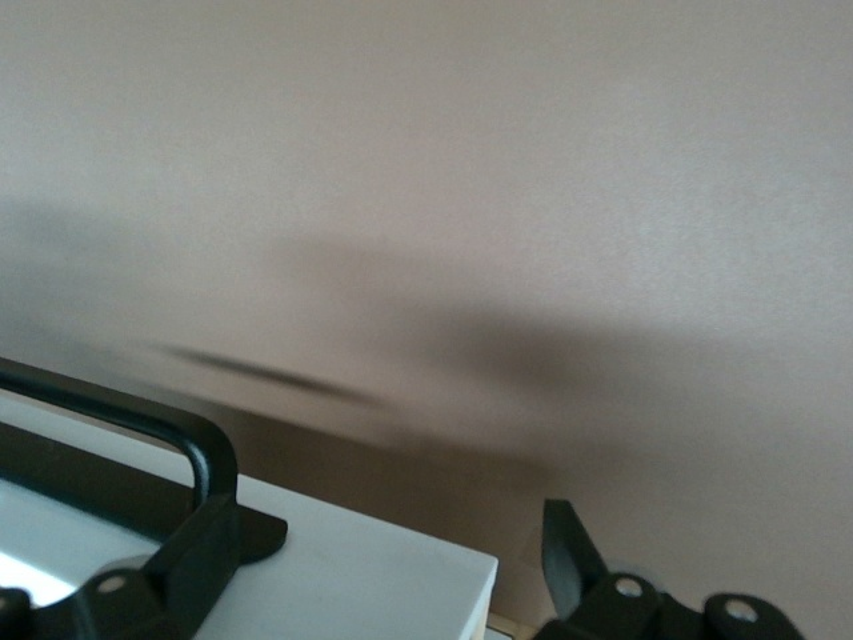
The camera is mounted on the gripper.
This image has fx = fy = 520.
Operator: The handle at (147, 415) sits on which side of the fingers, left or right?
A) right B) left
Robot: B
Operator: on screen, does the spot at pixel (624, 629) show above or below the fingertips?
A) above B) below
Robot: B
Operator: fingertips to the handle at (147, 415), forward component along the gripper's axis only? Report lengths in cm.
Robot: 0.7 cm
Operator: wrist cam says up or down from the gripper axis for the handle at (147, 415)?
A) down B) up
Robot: B
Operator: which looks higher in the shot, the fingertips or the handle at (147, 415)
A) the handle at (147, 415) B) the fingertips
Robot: A
